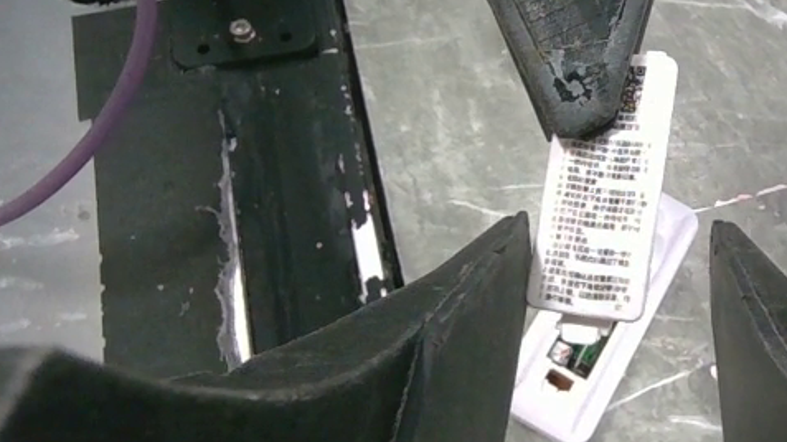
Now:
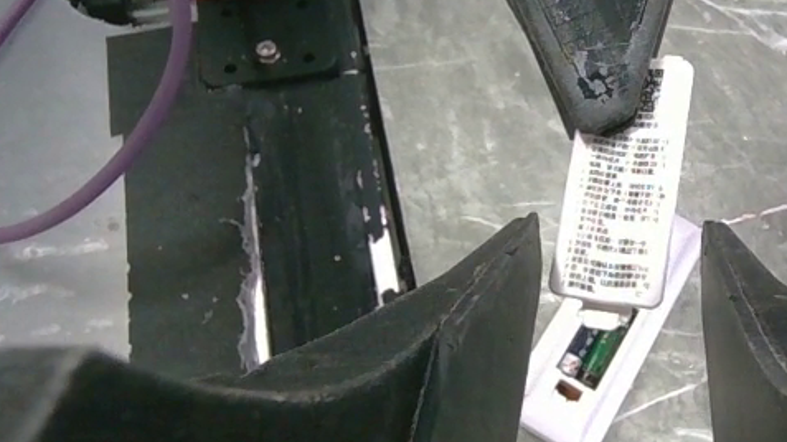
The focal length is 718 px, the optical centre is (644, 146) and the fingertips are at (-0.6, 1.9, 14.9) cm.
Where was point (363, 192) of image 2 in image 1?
[345, 176]
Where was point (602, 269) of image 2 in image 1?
[581, 280]
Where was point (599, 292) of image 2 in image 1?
[578, 305]
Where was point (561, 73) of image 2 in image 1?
[537, 74]
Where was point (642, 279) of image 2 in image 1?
[623, 292]
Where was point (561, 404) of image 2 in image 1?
[552, 394]
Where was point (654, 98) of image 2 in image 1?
[635, 97]
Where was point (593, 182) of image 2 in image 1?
[571, 188]
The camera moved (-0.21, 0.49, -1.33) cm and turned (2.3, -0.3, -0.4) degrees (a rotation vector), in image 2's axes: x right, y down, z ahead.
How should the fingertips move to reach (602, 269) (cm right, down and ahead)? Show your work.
Match in image 1: (581, 280)
Lens distortion: small
Without the rotation = (581, 280) rotated by (-2.3, 0.3, 0.4) degrees = (583, 310)
Disparity in y = 310 - 269 = 41 px
Pixels from centre = 310 - 146 = 164 px
Depth = (focal length * move down - pixels from centre * move ahead) / disparity = (718 * 0.49 - 164 * (-1.33)) / 41 = (351.82 - (-218.12)) / 41 = 569.94 / 41 = 13.9 cm
Right of the camera = (x - centre x) * depth / focal length = (602 - 644) * 13.9 / 718 = -0.8 cm
Down from the camera = (y - centre y) * depth / focal length = (269 - 146) * 13.9 / 718 = 2.4 cm
From the fingertips = (right, down, depth) - fingertips = (-0.8, 2.4, 13.9) - (-0.6, 1.9, 14.9) = (-0.2, 0.5, -1.0) cm
Between the fingers? yes
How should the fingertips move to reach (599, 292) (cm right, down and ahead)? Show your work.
Match in image 1: (578, 305)
Lens distortion: small
Without the rotation = (578, 305) rotated by (-2.3, 0.3, 0.4) degrees = (580, 335)
Disparity in y = 335 - 292 = 43 px
Pixels from centre = 335 - 146 = 189 px
Depth = (focal length * move down - pixels from centre * move ahead) / disparity = (718 * 0.49 - 189 * (-1.33)) / 43 = (351.82 - (-251.37)) / 43 = 603.19 / 43 = 14.0 cm
Right of the camera = (x - centre x) * depth / focal length = (599 - 644) * 14.0 / 718 = -0.9 cm
Down from the camera = (y - centre y) * depth / focal length = (292 - 146) * 14.0 / 718 = 2.8 cm
From the fingertips = (right, down, depth) - fingertips = (-0.9, 2.8, 14.0) - (-0.6, 1.9, 14.9) = (-0.3, 0.9, -0.9) cm
Between the fingers? yes
